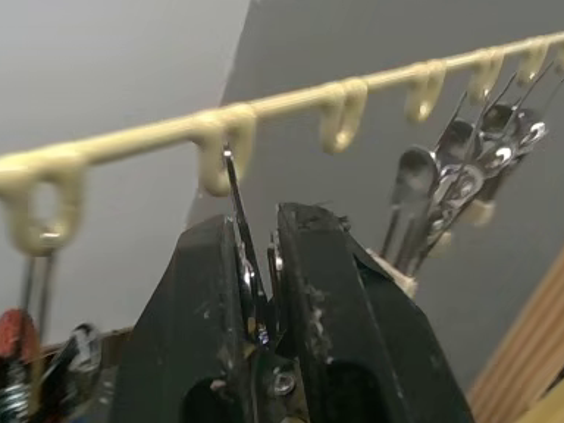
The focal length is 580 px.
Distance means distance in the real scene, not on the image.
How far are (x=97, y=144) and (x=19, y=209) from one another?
18mm

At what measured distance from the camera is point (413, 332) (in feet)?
0.239

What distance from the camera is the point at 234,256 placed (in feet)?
0.285

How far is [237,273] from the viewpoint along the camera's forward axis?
8.3 cm

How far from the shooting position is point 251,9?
3.082 feet

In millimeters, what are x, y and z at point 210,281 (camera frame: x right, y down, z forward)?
(-10, 10, 79)

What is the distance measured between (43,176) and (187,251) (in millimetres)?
26

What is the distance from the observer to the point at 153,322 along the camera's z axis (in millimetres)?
74

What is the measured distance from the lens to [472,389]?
558mm

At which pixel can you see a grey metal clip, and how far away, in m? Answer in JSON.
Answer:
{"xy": [246, 275], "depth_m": 0.088}

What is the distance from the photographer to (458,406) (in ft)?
0.216

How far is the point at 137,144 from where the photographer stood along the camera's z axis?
0.104 m

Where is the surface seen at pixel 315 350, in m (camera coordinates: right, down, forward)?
(0.004, 0.016, 0.068)
